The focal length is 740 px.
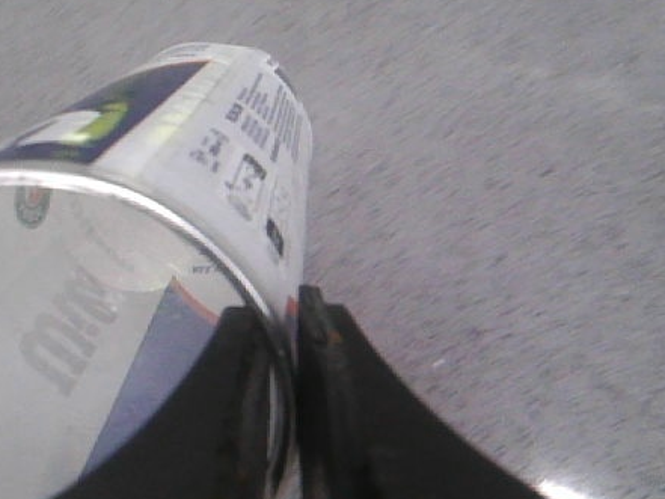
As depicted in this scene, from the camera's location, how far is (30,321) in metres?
0.170

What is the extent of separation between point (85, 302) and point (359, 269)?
235 millimetres

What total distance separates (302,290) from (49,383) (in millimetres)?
70

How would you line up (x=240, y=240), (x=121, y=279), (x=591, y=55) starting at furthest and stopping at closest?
(x=591, y=55), (x=121, y=279), (x=240, y=240)

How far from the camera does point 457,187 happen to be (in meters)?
0.417

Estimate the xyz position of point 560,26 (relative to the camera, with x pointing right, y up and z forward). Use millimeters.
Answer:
(138, 136, 453)

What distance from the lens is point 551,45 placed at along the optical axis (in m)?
0.447

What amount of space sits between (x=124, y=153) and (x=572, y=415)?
30.5 cm

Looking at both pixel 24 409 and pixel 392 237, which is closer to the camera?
pixel 24 409

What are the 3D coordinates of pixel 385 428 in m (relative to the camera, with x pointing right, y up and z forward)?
(0.006, -0.019, 0.083)

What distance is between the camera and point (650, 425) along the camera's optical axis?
1.201 ft

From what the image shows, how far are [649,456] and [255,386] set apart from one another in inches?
12.27

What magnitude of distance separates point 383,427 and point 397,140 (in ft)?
1.177

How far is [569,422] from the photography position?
0.369 metres

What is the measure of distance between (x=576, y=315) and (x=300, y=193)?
25.2 centimetres

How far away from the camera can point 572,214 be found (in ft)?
1.335

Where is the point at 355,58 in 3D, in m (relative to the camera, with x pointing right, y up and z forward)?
(0.014, 0.119, 0.455)

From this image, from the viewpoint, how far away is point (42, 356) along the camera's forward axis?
16.8 cm

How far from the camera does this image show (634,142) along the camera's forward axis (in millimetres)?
420

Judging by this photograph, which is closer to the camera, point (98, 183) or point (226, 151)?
point (98, 183)

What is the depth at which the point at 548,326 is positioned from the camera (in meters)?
0.386

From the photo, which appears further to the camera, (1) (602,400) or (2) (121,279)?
(1) (602,400)

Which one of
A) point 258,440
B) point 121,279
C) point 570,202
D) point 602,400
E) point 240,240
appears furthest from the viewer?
point 570,202
